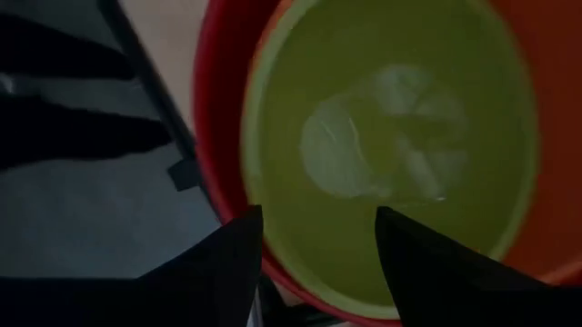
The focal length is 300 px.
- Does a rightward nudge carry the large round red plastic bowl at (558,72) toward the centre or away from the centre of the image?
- away from the centre
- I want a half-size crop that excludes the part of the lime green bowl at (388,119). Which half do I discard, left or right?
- right
